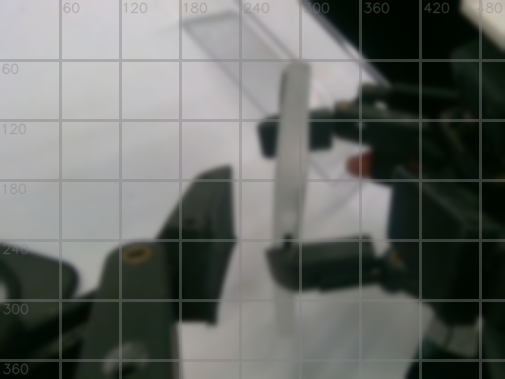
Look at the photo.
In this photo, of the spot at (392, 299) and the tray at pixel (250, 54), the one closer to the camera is the spot at (392, 299).
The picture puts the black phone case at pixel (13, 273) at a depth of 20 cm.
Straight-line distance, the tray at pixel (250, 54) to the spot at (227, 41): 3 cm.
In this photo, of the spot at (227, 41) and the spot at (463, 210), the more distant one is the spot at (227, 41).
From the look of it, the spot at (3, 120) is 25 cm from the camera.
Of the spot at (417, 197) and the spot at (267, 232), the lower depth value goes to the spot at (417, 197).
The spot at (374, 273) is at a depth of 12 cm.
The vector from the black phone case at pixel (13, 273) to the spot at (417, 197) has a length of 21 cm.
